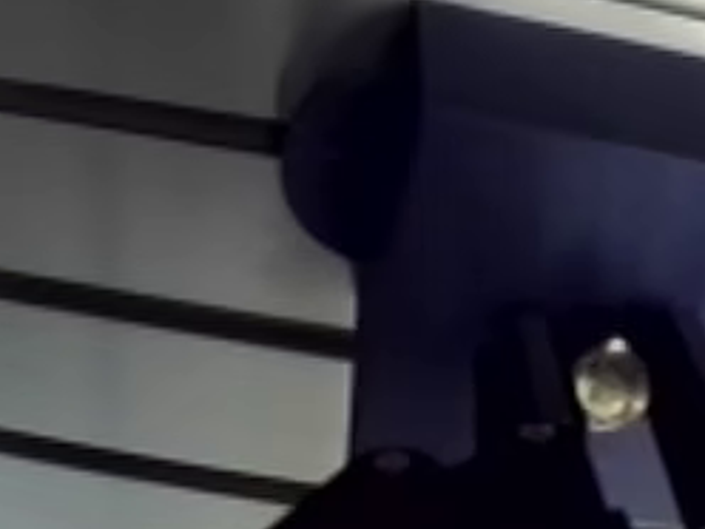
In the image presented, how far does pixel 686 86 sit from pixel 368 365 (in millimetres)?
83

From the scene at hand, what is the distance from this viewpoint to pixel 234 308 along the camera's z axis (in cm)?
26.3

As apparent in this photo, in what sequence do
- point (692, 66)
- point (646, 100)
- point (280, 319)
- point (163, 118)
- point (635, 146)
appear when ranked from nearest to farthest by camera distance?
1. point (635, 146)
2. point (646, 100)
3. point (692, 66)
4. point (163, 118)
5. point (280, 319)

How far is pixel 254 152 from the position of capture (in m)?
0.246

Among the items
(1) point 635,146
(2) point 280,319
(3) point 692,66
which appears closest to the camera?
(1) point 635,146

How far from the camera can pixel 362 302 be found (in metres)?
0.193

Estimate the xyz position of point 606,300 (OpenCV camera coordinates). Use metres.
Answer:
(0.042, 0.006, 0.177)

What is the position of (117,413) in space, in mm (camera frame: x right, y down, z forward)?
(-61, 39, 280)

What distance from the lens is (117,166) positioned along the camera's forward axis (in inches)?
9.74

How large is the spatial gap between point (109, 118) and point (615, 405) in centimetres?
13.6

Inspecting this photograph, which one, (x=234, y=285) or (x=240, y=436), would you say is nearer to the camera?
(x=234, y=285)

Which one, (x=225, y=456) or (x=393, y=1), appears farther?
(x=225, y=456)

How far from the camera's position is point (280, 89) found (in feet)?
0.779

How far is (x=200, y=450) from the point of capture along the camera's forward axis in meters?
0.284

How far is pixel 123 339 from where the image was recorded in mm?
269

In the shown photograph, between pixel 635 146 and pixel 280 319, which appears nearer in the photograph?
pixel 635 146

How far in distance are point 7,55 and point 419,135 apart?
0.376ft

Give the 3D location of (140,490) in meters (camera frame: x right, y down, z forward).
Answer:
(-0.058, 0.062, 0.292)

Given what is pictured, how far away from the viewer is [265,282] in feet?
0.854

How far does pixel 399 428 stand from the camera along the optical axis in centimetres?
18.8

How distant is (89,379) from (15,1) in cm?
9.9

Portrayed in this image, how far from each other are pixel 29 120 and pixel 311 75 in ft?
0.217
